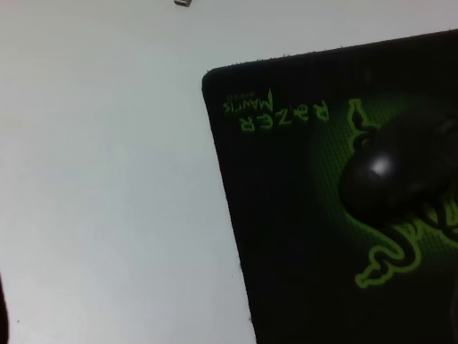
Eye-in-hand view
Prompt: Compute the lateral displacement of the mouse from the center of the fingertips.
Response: My estimate is 14.4 cm right.

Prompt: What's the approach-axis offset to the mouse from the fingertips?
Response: 23.4 cm along the approach axis.

